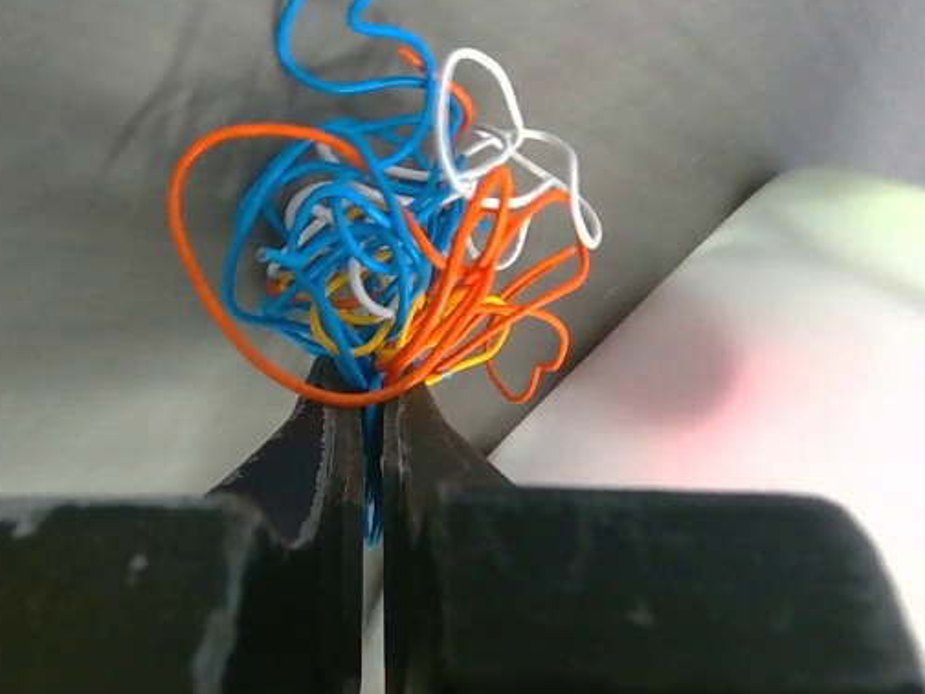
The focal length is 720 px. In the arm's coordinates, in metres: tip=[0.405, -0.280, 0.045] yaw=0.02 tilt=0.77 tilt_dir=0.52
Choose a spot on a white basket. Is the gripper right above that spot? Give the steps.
White basket: at (769, 342)
Going straight down, the gripper lands at: (297, 326)
Error right in the picture ~ 0.146 m
Error up in the picture ~ -0.041 m
Picture right, in the arm's axes = (cos(yaw), sin(yaw)) = (cos(0.02), sin(0.02)) = (1.000, 0.020)
Picture up, in the arm's axes = (-sin(yaw), cos(yaw)) = (-0.020, 1.000)
Move = error right * picture right + error up * picture up = 0.146 * (1.000, 0.020) + (-0.041) * (-0.020, 1.000) = (0.147, -0.038) m
Target = tip + move = (0.405, -0.280) + (0.147, -0.038) = (0.552, -0.318) m
Length of the move = sqrt(0.147**2 + (-0.038)**2) = 0.152 m
Lined up (within 0.02 m)? 0.152 >= 0.02, so no
